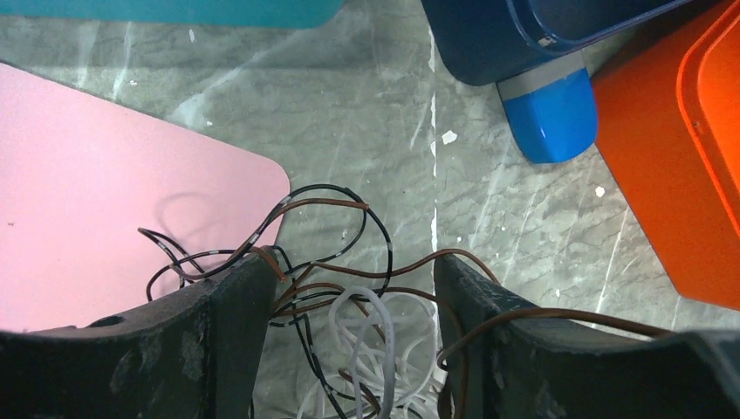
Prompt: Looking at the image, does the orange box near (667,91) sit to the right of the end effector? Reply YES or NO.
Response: YES

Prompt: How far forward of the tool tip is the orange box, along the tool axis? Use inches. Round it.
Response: 3 inches

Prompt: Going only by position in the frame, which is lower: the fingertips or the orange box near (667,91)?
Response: the fingertips

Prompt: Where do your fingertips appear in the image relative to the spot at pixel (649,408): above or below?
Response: above

